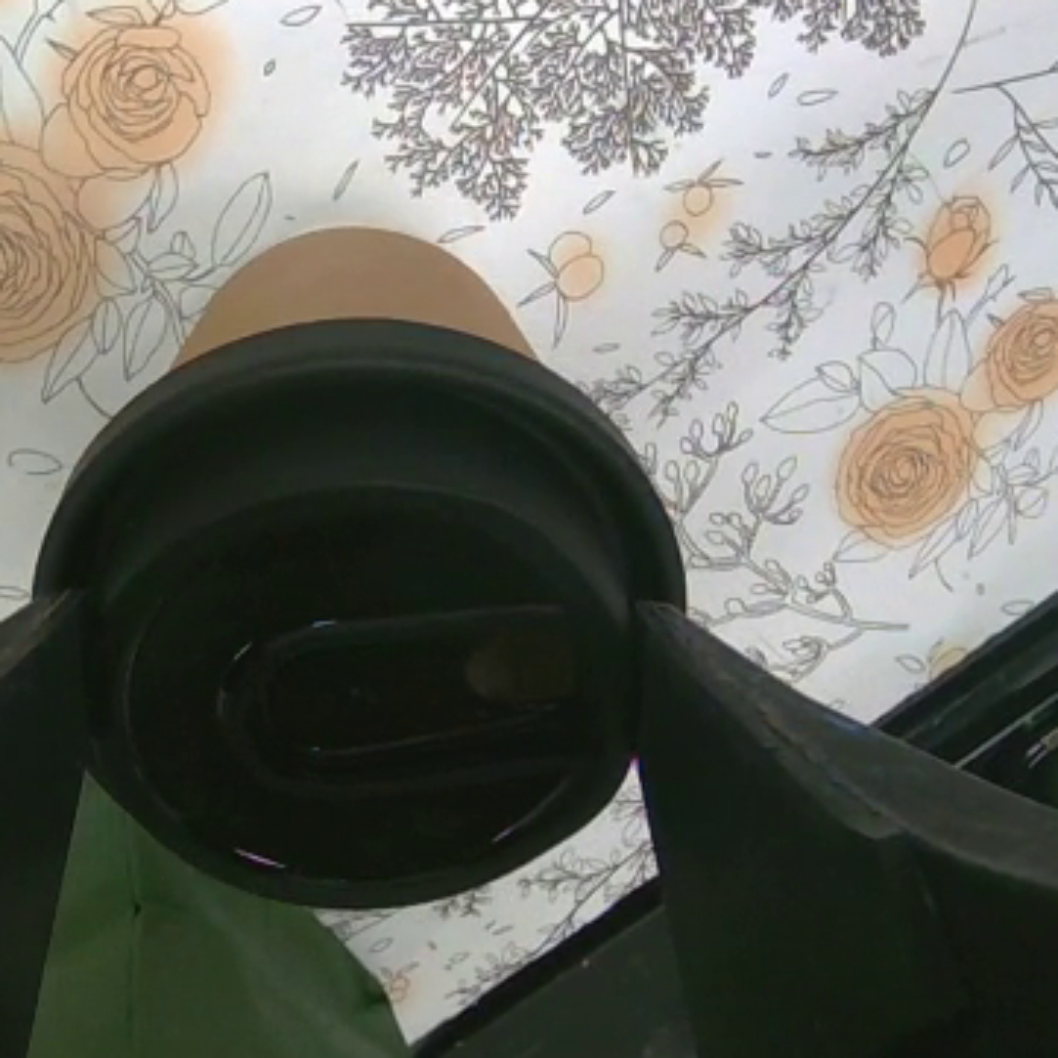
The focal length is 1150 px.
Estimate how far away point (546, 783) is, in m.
0.146
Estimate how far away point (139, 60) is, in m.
0.215
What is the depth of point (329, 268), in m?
0.197
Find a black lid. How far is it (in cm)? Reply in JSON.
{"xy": [364, 549], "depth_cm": 13.3}
